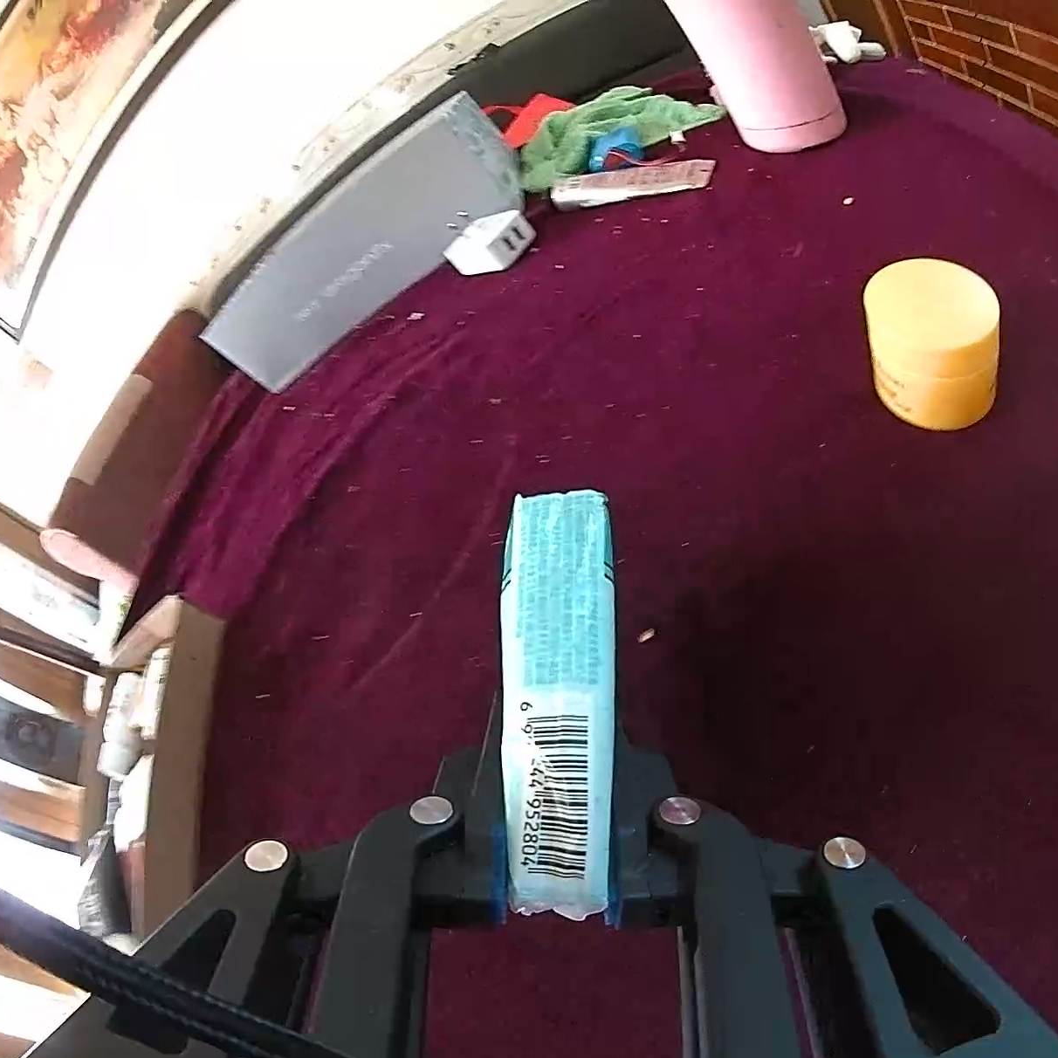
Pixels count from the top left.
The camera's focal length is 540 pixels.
Would the light-blue tissue pack need a longer hook than the white adapter to pull it in to the camera?
a: yes
b: no
b: no
Which has fewer pixel columns between it and the image's right edge: the light-blue tissue pack or the yellow jar?
a: the light-blue tissue pack
b: the yellow jar
b: the yellow jar
Suppose the yellow jar moved straight down the image without any sideways drift. Would it end up in the right half of the frame?
a: no
b: yes
b: yes
To drag a selection box from the center of the white adapter to the center of the light-blue tissue pack in top-origin pixel coordinates, would the y displacement be positive or negative?
a: negative
b: positive
b: positive
